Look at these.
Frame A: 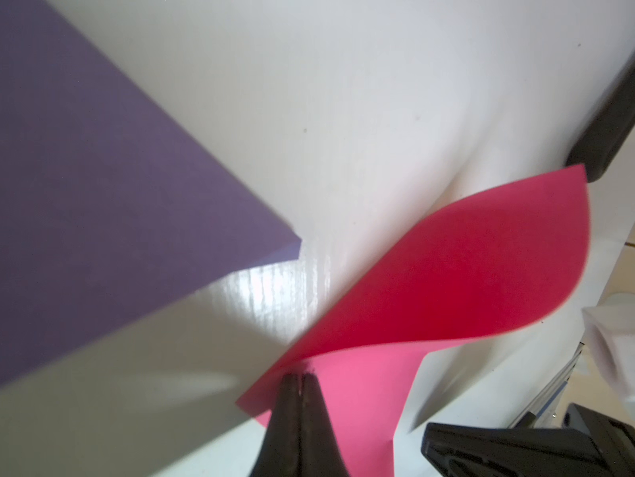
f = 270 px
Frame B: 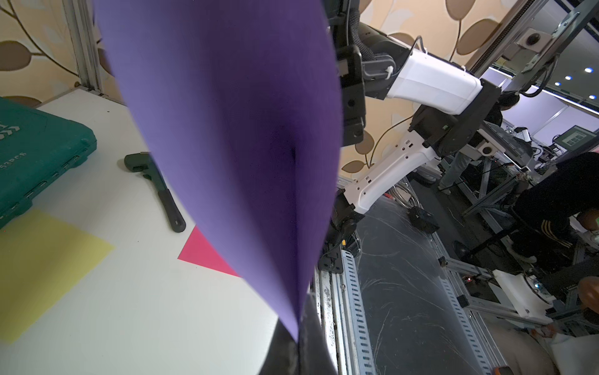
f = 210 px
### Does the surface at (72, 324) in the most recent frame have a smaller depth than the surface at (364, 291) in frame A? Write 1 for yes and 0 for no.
0

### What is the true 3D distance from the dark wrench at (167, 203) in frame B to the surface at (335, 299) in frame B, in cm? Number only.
42.5

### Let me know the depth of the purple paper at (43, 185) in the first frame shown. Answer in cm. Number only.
4.3

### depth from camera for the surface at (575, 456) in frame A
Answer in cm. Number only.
15.5

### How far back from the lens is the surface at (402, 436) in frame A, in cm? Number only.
18.0

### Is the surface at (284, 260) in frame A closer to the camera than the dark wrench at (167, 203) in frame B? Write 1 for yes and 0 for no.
1

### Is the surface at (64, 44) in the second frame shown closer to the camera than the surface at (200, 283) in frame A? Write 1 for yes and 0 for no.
0

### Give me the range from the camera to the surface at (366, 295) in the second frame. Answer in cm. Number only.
52.0

